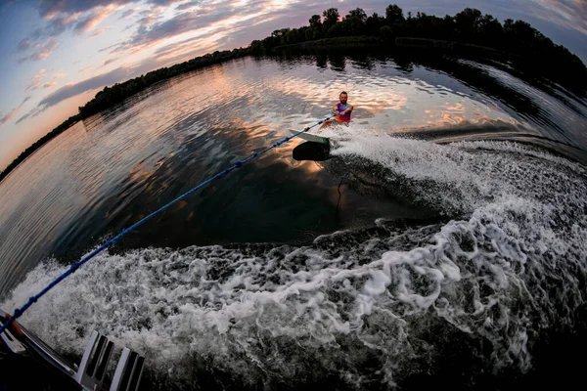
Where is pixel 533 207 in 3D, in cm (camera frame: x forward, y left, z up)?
(550, -539, -27)

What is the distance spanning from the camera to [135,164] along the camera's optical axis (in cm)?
1326

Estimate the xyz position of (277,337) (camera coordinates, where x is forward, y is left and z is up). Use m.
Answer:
(3.69, 0.24, -2.14)

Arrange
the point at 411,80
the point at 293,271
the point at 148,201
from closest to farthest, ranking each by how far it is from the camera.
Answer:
the point at 293,271
the point at 148,201
the point at 411,80

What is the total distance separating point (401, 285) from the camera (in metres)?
4.11

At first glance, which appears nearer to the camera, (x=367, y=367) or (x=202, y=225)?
(x=367, y=367)

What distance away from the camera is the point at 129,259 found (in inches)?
243

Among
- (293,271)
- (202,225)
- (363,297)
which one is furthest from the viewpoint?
(202,225)

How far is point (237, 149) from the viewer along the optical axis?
1178 cm

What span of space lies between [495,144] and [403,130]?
3.40 meters

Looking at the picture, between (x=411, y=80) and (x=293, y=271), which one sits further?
(x=411, y=80)

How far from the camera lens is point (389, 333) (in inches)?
140

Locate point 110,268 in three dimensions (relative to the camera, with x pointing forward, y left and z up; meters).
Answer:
(5.95, 4.45, -1.77)

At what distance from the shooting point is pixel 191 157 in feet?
39.1

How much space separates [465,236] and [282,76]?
3221 cm

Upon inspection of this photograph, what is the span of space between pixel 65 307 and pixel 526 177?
11.6m

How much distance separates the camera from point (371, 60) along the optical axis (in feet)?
115

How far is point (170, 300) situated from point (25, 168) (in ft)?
114

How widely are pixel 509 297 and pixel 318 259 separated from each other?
3102 mm

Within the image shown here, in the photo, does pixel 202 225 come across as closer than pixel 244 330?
No

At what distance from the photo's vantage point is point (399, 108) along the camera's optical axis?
14.3 m

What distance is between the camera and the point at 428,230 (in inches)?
213

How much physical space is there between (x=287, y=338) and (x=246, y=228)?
3308mm
